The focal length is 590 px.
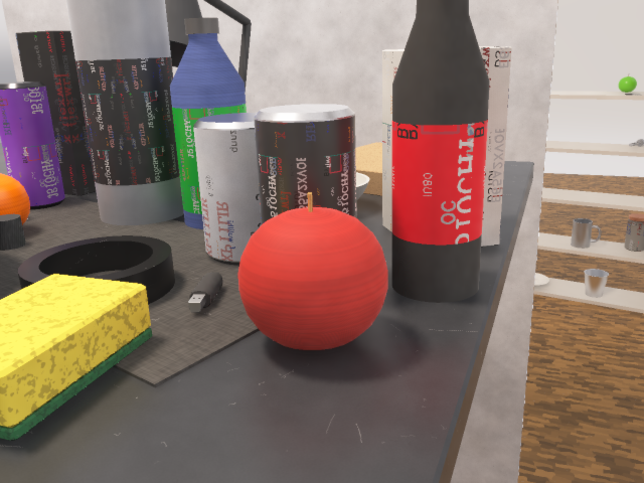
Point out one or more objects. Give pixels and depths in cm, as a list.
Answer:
- sponge [63,342]: 28.3 cm
- plug [205,292]: 38.4 cm
- can [30,142]: 62.9 cm

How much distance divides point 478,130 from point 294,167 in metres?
0.114

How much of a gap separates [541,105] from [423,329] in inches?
27.27

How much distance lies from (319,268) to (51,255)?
236 mm

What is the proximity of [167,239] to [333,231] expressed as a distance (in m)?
0.269

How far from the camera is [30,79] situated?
69.7cm

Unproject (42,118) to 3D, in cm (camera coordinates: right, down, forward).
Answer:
(-29.8, -13.2, 63.4)

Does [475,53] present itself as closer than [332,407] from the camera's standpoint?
No

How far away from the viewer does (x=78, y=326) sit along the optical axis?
293 millimetres

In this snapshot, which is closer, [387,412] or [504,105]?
[387,412]

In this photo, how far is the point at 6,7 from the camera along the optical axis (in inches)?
49.44

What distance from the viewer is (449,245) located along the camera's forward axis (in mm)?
376

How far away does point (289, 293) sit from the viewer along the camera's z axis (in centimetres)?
29.5

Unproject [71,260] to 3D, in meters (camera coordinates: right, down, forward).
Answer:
(-0.187, 0.014, 0.444)

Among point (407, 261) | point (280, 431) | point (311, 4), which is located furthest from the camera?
point (311, 4)

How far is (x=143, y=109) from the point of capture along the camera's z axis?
0.551 meters

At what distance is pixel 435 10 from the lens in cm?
34.7

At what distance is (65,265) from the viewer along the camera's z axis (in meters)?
0.441
